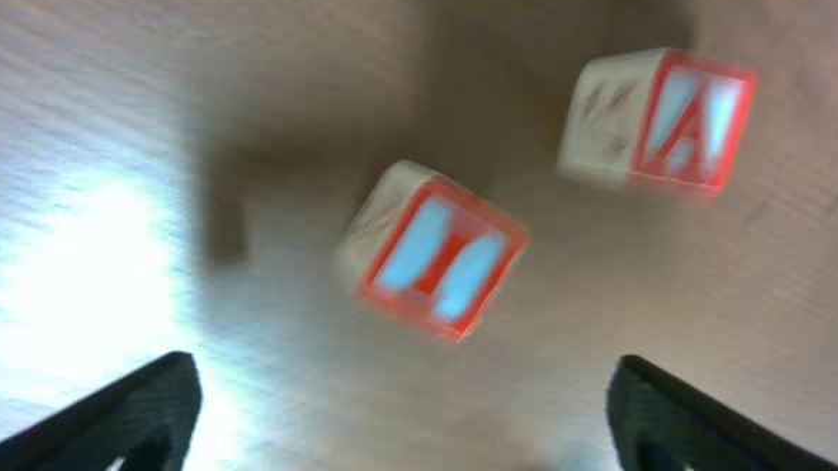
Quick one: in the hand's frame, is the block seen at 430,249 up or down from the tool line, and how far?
Up by 2.1 cm
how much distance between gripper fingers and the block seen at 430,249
Around 2.8 cm
